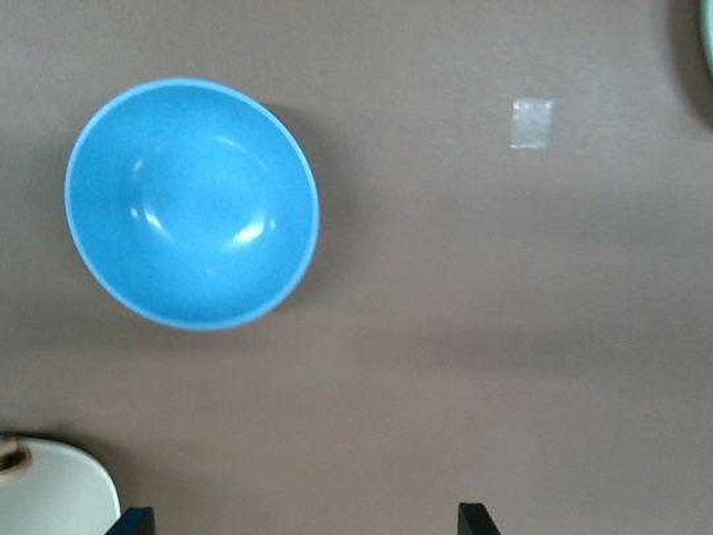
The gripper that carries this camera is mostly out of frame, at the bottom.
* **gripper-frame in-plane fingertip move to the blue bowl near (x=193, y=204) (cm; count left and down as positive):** +8, -12
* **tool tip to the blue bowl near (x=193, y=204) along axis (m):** 0.17
